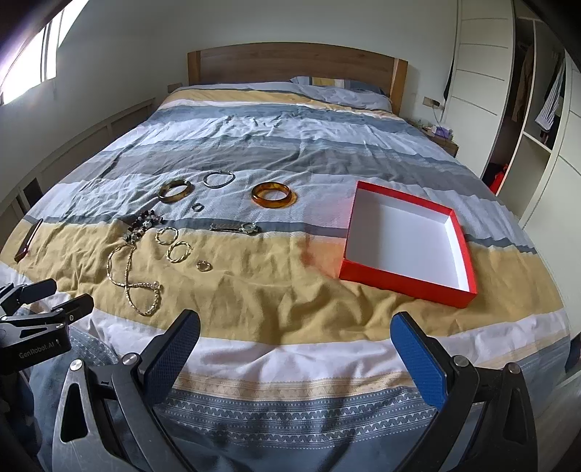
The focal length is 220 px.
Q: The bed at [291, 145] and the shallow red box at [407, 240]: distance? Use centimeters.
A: 43.3 centimeters.
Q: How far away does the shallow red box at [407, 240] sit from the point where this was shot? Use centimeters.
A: 34.4 centimeters.
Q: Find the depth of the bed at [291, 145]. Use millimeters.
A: 604 millimeters.
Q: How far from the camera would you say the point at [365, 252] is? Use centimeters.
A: 32.2 centimeters.
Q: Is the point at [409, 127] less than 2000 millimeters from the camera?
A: Yep.
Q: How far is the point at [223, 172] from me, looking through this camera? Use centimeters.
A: 46.6 centimeters.
